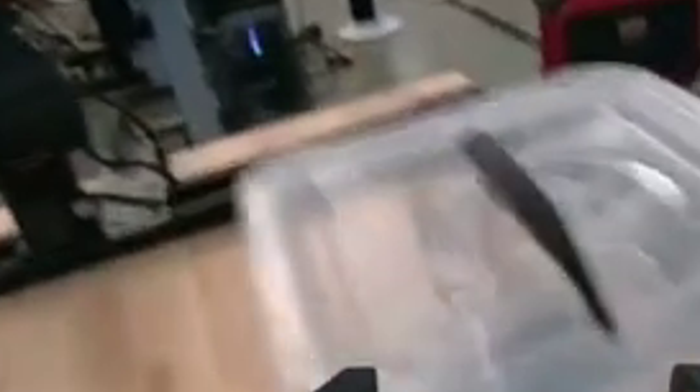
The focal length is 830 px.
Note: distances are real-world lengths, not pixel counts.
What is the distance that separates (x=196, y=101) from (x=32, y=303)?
5.301ft

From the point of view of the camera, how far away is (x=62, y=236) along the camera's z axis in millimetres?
671

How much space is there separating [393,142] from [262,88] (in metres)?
2.385

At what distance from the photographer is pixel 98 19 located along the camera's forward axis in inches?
111.73

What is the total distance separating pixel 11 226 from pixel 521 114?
20.34 inches

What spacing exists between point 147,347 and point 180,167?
10.29 inches

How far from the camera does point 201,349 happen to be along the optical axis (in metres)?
0.534

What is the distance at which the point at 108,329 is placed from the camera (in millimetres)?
584

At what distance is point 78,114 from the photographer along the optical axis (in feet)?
2.142

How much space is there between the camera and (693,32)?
2593mm

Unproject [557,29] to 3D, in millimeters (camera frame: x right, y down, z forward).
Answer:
(641, -510, 2563)

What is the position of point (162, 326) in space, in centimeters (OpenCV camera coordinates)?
(-12.3, 8.8, 57.0)

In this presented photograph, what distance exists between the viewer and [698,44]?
2.617 meters

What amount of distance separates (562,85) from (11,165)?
0.430m

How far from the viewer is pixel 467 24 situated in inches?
141.27

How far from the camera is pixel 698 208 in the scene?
272mm

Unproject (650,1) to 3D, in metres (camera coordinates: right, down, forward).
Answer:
(0.925, -0.599, 2.538)
